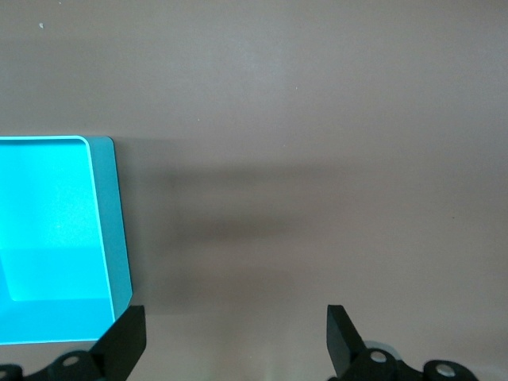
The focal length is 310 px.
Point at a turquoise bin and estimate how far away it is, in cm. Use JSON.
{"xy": [48, 238], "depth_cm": 53.8}
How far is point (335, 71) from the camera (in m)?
0.48
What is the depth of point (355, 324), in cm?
61.8
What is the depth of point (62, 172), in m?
0.51
